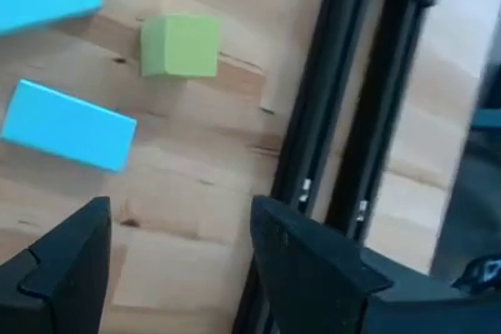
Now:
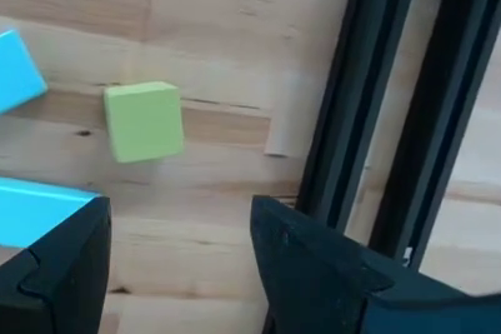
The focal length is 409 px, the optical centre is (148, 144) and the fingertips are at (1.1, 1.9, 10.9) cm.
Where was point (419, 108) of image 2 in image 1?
[368, 94]
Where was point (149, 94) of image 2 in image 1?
[198, 20]
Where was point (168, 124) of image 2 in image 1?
[208, 49]
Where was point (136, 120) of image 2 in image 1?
[185, 41]
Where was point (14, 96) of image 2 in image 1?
[77, 4]
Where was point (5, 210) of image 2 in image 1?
[50, 113]
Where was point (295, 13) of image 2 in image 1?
out of view
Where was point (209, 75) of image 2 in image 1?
[225, 30]
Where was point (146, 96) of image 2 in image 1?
[196, 21]
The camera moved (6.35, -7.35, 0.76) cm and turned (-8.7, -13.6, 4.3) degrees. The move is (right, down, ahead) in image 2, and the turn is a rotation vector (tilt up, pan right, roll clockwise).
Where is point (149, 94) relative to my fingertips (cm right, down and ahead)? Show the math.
Same point in image 1: (198, 20)
Lens distortion: small
Without the rotation = (198, 20) rotated by (8.7, 13.6, -4.3) degrees = (295, -70)
Disparity in y = -70 - 94 = -164 px
Pixels from centre = -70 - 144 = -214 px
Depth = (focal length × move down - pixels from centre × move ahead) / disparity = (409 × (-7.35) - (-214) × 0.76) / (-164) = (-3006.15 - (-162.64)) / (-164) = -2843.51 / (-164) = 17.3 cm
Right of the camera = (x - centre x) × depth / focal length = (149 - 148) × 17.3 / 409 = 0.0 cm
Down from the camera = (y - centre y) × depth / focal length = (94 - 144) × 17.3 / 409 = -2.1 cm
Offset = (right, down, depth) - fingertips = (0.0, -2.1, 17.3) - (1.1, 1.9, 10.9) = (-1.1, -4.0, 6.4) cm
Between the fingers? no
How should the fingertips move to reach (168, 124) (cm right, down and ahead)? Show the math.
Same point in image 1: (208, 49)
Lens distortion: small
Without the rotation = (208, 49) rotated by (8.7, 13.6, -4.3) degrees = (308, -37)
Disparity in y = -37 - 124 = -161 px
Pixels from centre = -37 - 144 = -181 px
Depth = (focal length × move down - pixels from centre × move ahead) / disparity = (409 × (-7.35) - (-181) × 0.76) / (-161) = (-3006.15 - (-137.56)) / (-161) = -2868.59 / (-161) = 17.8 cm
Right of the camera = (x - centre x) × depth / focal length = (168 - 148) × 17.8 / 409 = 0.9 cm
Down from the camera = (y - centre y) × depth / focal length = (124 - 144) × 17.8 / 409 = -0.9 cm
Offset = (right, down, depth) - fingertips = (0.9, -0.9, 17.8) - (1.1, 1.9, 10.9) = (-0.2, -2.8, 6.9) cm
Between the fingers? no
